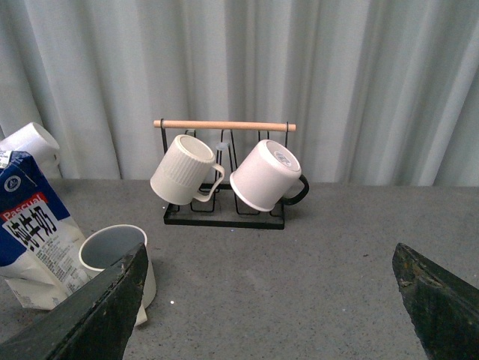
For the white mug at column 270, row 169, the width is 0.114 m.
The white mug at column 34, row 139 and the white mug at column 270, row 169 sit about 0.418 m from each other.
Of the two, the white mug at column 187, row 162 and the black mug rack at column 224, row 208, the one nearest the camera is the white mug.
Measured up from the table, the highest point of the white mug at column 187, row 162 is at 0.163 m.
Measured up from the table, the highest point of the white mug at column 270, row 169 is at 0.162 m.
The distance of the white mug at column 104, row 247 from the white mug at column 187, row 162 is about 0.172 m.
